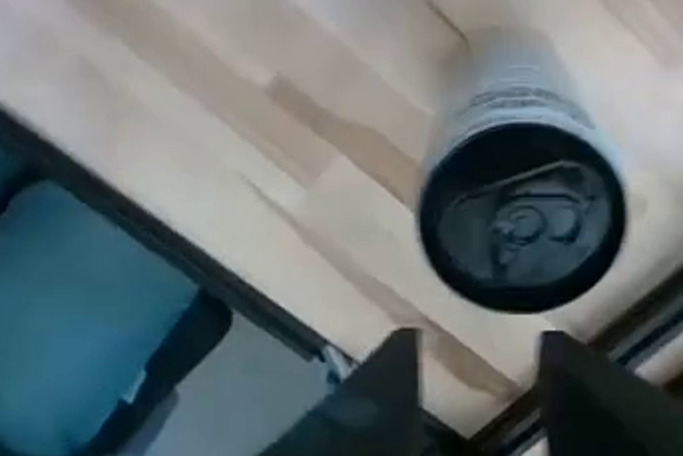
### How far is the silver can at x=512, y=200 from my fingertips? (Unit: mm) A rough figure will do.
74 mm

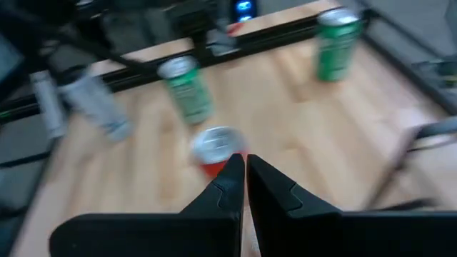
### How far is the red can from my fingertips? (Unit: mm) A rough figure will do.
162 mm

